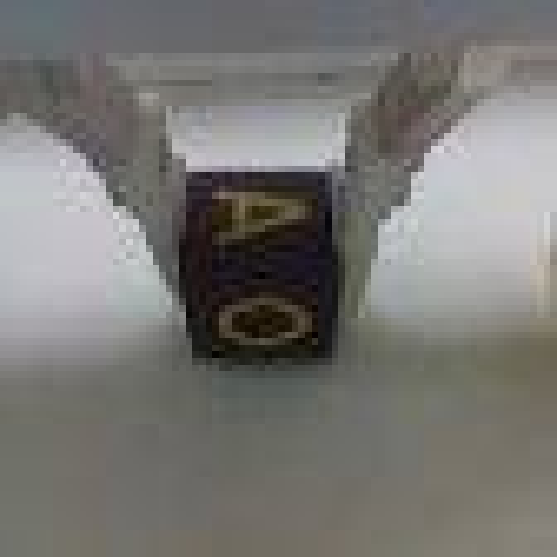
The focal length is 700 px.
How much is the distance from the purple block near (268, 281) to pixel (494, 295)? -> 6.6 centimetres
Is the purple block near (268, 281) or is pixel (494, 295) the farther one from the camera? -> pixel (494, 295)
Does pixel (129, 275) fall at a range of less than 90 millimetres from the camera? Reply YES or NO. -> NO
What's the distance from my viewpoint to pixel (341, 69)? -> 24.3 centimetres
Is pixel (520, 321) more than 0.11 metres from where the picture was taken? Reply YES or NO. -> YES
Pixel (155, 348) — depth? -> 18.1 centimetres
